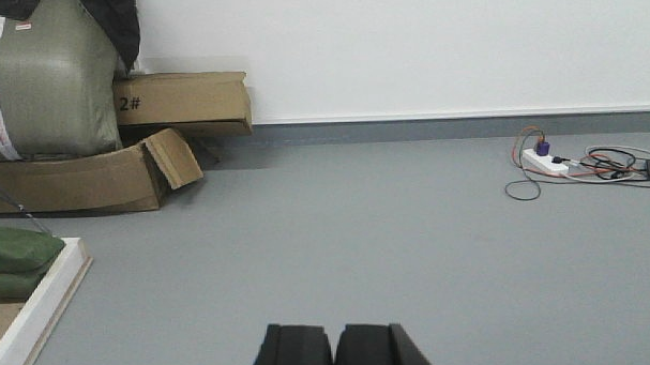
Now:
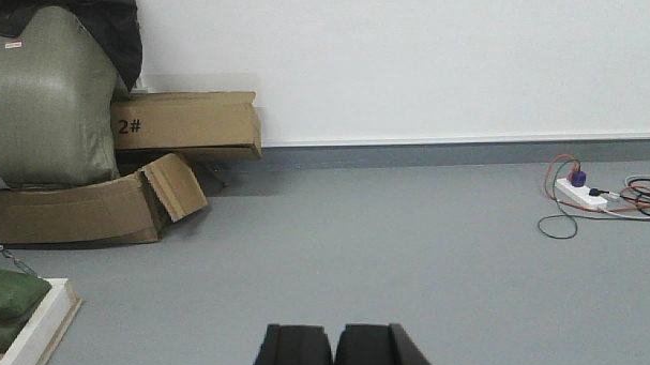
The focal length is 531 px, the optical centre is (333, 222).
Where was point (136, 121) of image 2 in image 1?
[136, 98]
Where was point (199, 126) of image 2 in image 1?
[194, 103]
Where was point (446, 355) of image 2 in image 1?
[420, 296]
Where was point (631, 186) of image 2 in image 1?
[590, 155]
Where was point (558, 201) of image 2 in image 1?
[524, 169]
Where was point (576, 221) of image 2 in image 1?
[540, 185]
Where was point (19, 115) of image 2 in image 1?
[31, 90]
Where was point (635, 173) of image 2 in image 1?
[595, 144]
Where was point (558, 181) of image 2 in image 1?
[524, 151]
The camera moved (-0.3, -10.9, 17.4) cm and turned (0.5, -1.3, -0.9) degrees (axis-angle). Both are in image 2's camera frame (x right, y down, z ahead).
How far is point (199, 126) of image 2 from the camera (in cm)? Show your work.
Same point in image 1: (194, 103)
Lens distortion: small
Corrected for the turn = (194, 103) rotated by (-0.5, 1.3, 0.9) degrees = (209, 106)
Parallax in y = 106 - 126 = -20 px
Pixels from centre = 106 - 222 = -116 px
Depth = (focal length * move down - pixels from centre * move ahead) / parallax = (531 * (-10.9) - (-116) * 17.4) / (-20) = (-5787.9 - (-2018.4)) / (-20) = -3769.5 / (-20) = 188.5 cm
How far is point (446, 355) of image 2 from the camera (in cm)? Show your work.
Same point in image 1: (420, 296)
Lens distortion: small
Corrected for the turn = (420, 296) rotated by (-0.5, 1.3, 0.9) degrees = (431, 302)
Parallax in y = 302 - 355 = -53 px
Pixels from centre = 302 - 222 = 80 px
Depth = (focal length * move down - pixels from centre * move ahead) / parallax = (531 * (-10.9) - 80 * 17.4) / (-53) = (-5787.9 - 1392) / (-53) = -7179.9 / (-53) = 135.5 cm
